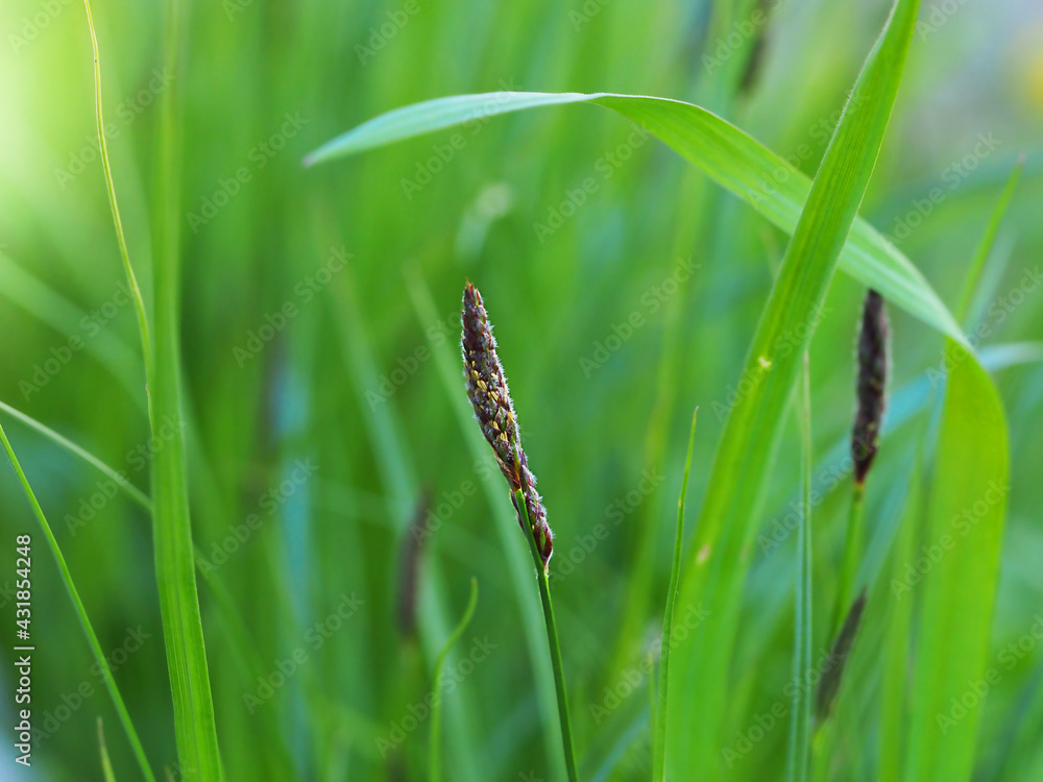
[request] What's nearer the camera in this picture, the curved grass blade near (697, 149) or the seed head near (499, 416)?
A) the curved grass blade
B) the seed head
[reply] B) the seed head
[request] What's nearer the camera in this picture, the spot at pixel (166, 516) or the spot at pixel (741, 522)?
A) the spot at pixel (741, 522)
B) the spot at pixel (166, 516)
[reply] B) the spot at pixel (166, 516)
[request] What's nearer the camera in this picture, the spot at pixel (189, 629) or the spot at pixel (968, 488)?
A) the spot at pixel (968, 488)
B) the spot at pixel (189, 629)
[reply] B) the spot at pixel (189, 629)
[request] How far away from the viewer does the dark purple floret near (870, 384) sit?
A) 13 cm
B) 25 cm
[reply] A) 13 cm
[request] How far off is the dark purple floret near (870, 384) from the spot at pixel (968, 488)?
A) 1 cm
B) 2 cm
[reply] B) 2 cm
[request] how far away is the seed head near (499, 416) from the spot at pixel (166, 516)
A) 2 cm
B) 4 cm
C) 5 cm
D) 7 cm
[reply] B) 4 cm
